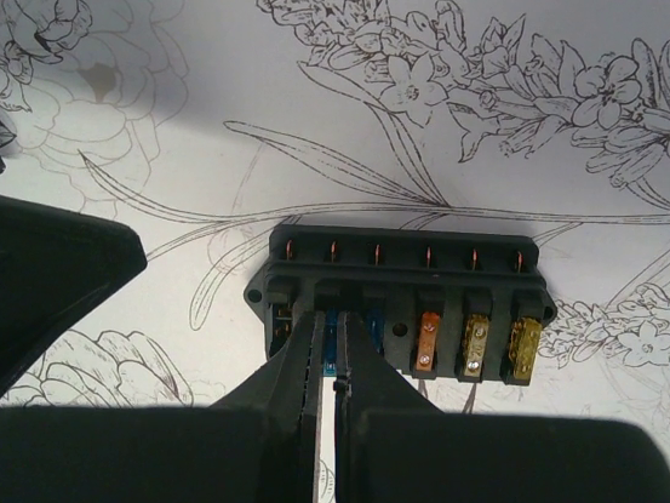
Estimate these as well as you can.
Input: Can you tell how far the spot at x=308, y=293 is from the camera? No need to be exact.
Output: 16 centimetres.
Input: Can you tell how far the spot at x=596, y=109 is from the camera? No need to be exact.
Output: 15 centimetres.
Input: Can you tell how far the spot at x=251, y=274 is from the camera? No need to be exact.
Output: 18 centimetres.
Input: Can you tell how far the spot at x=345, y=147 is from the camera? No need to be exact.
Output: 17 centimetres.
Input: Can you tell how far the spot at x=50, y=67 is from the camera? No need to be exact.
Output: 17 centimetres.
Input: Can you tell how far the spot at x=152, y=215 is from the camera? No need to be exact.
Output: 18 centimetres.
